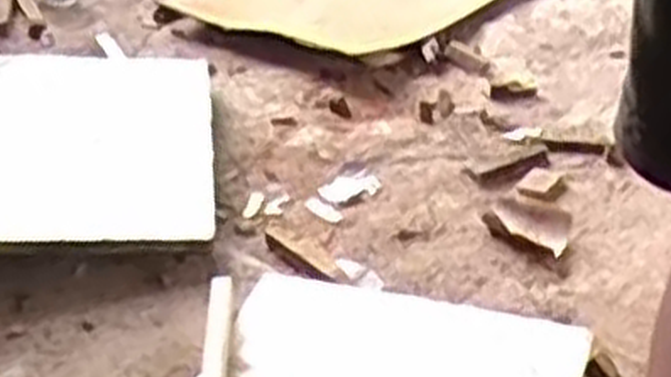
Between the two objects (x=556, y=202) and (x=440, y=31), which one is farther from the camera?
(x=440, y=31)

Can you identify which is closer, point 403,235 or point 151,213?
point 403,235

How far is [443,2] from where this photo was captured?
185.9cm

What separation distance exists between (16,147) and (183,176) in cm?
24.9

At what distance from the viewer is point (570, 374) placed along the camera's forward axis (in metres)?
1.070

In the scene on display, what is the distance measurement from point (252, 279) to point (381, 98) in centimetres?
46.5

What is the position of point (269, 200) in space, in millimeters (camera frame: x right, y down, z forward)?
(-78, 14, 1399)

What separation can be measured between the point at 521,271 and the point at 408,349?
0.661 ft

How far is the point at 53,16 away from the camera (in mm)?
1867

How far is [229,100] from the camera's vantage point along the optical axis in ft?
5.250

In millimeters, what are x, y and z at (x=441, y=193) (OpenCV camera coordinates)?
(128, 6, 1412)

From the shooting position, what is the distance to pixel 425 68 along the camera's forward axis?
165.6 centimetres

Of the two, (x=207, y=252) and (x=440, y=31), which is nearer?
(x=207, y=252)

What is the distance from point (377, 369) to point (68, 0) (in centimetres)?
105.7

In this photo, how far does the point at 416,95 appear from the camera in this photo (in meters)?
1.593

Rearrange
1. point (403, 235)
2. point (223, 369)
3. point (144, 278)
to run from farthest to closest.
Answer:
point (403, 235) → point (144, 278) → point (223, 369)

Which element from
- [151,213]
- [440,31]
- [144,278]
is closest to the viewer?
[144,278]

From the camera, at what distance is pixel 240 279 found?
3.903ft

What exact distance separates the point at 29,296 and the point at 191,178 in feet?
1.363

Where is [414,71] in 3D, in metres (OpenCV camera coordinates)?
(0.112, -0.164, 1.642)

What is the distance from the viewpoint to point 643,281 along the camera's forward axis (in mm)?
1242

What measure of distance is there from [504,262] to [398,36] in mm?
573

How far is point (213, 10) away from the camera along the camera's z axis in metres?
1.871
